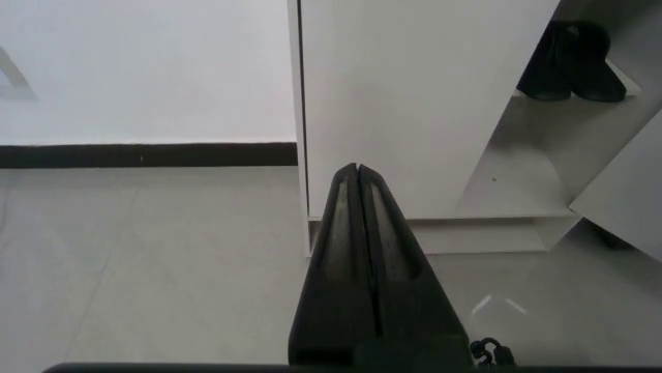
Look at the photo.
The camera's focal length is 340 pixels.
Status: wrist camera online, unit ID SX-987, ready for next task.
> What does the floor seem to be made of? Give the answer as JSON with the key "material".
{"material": "tile"}
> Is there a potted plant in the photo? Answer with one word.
No
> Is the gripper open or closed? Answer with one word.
Closed
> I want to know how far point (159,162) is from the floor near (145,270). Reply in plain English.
23.2 cm or so.
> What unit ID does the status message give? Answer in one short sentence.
The unit ID is SX-987.
